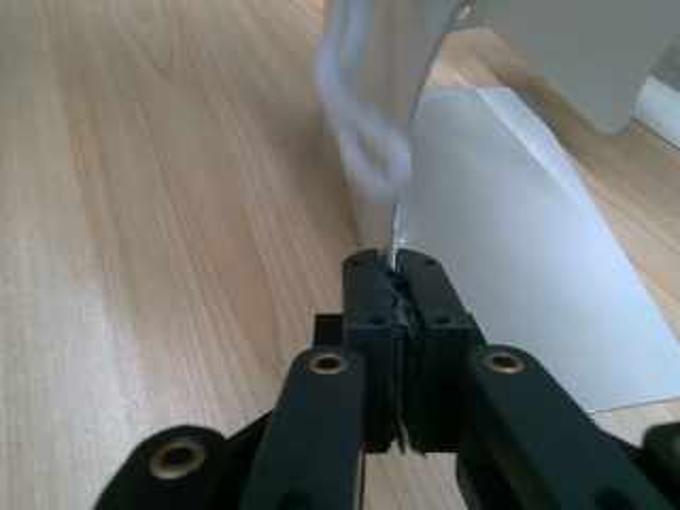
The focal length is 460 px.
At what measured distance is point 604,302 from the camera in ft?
0.46

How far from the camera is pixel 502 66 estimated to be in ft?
0.69

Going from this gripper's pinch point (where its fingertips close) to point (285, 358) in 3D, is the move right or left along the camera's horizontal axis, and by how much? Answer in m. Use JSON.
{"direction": "left", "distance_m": 0.026}

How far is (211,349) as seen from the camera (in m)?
0.13

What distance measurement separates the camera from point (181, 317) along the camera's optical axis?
134 millimetres

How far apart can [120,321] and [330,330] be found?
76 millimetres

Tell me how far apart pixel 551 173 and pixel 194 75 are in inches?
6.01

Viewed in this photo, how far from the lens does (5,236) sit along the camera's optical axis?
149 mm

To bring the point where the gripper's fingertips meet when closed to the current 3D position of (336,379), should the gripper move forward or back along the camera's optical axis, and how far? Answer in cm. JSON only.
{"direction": "back", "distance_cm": 4.7}

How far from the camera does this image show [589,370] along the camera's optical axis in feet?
0.42

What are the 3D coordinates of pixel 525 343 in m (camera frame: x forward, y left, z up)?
(0.132, -0.053, -0.025)

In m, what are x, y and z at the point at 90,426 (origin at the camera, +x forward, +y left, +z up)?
(0.116, 0.062, -0.043)

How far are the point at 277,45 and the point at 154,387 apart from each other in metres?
0.16

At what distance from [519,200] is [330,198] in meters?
0.07

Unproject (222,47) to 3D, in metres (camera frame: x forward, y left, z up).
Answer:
(0.213, 0.054, 0.096)

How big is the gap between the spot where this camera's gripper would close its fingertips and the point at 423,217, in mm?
52

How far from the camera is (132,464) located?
0.177 feet

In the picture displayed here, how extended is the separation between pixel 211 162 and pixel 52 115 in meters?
0.07

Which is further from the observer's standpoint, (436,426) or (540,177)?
(540,177)

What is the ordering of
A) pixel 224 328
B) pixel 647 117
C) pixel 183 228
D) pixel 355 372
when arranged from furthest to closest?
1. pixel 647 117
2. pixel 183 228
3. pixel 224 328
4. pixel 355 372

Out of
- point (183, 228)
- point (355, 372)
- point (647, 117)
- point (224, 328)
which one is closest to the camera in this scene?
point (355, 372)

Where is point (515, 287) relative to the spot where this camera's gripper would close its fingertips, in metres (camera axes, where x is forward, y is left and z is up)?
(0.030, -0.044, -0.004)

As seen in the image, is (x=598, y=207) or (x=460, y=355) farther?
(x=598, y=207)

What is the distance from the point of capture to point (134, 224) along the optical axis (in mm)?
153

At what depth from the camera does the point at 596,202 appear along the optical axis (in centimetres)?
16.3

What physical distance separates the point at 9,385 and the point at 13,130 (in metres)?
0.11

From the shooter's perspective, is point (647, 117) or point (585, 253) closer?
point (585, 253)
